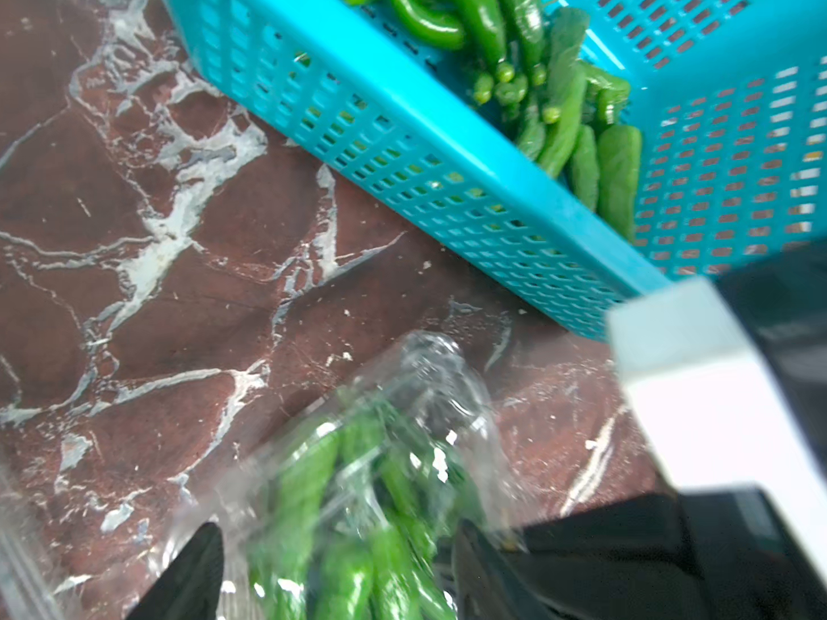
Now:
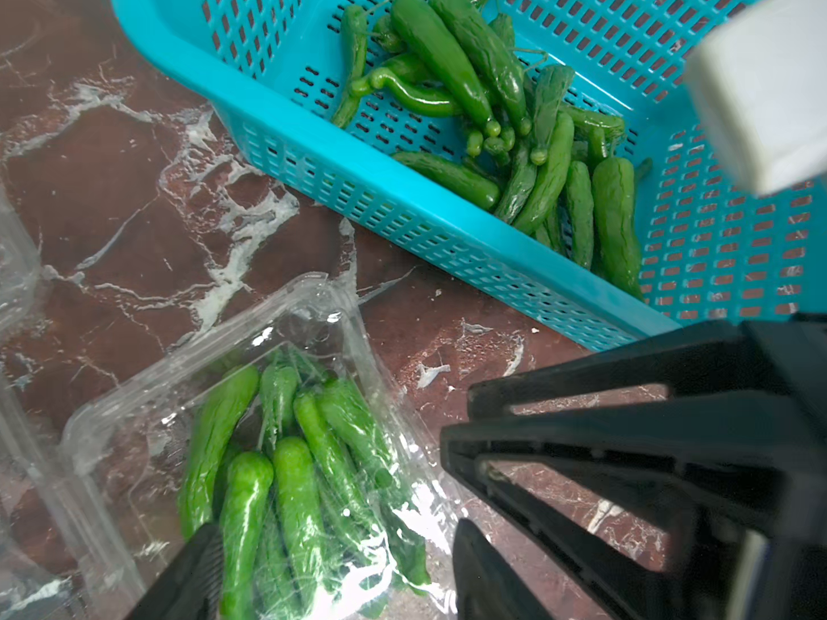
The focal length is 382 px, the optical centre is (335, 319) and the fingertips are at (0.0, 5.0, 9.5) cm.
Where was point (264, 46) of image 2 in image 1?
out of view
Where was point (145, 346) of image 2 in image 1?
[52, 319]
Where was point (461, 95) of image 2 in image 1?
[474, 22]
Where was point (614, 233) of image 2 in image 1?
[617, 210]
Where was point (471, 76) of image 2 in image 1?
out of view
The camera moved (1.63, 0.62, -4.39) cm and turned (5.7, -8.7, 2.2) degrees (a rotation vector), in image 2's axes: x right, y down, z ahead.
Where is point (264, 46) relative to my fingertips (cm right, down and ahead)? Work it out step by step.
Match in image 1: out of view, so can't triangulate
Estimated depth: about 23.0 cm
Right of the camera: about -4.3 cm
Down from the camera: about -15.4 cm
From the fingertips = (right, down, depth) - fingertips = (-4.3, -15.4, 23.0) - (0.0, 5.0, 9.5) = (-4.3, -20.4, 13.5) cm
Is that point where the fingertips would close? no
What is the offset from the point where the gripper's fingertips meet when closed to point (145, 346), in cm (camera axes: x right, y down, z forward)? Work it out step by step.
Match in image 1: (52, 319)
Lens distortion: small, but non-square pixels can throw off triangulation
Estimated depth: about 21.4 cm
Right of the camera = (x - centre x) * depth / focal length = (145 - 335) * 21.4 / 382 = -10.6 cm
Down from the camera = (y - centre y) * depth / focal length = (346 - 319) * 21.4 / 382 = 1.5 cm
From the fingertips = (right, down, depth) - fingertips = (-10.6, 1.5, 21.4) - (0.0, 5.0, 9.5) = (-10.6, -3.5, 11.9) cm
Is that point where the fingertips would close? no
